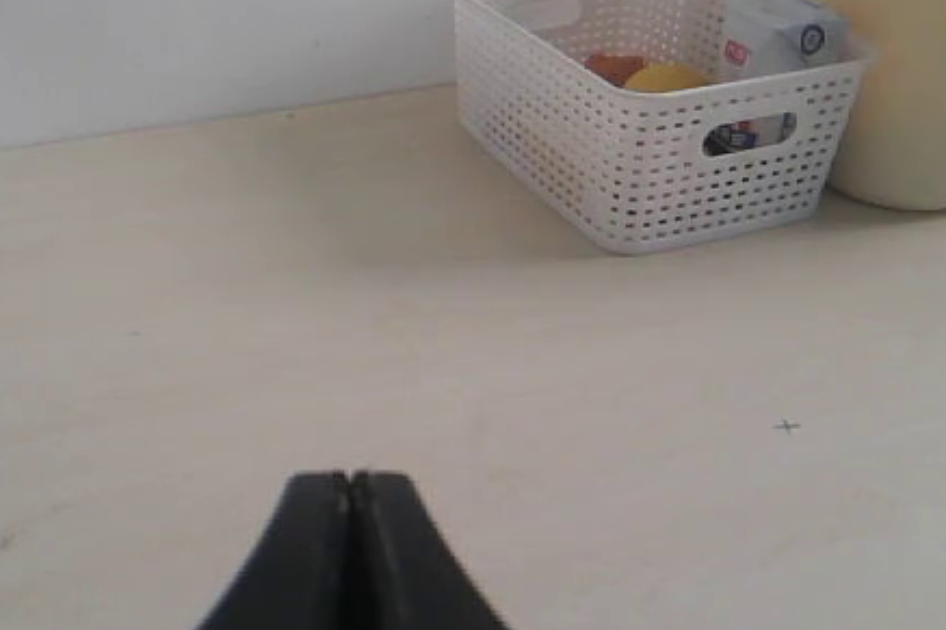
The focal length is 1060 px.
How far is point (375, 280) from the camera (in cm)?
52.8
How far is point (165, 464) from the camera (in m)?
0.416
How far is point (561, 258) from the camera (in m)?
0.541
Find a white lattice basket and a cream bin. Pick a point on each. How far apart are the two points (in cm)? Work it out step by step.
White lattice basket: pixel (652, 100), depth: about 48.7 cm
Cream bin: pixel (901, 9), depth: about 52.1 cm
Difference in the image plane: about 13.8 cm
Depth difference = 52.1 - 48.7 = 3.4 cm
Total distance = sqrt(difference in the image plane^2 + depth difference^2) = sqrt(13.8^2 + 3.4^2) = 14.2 cm
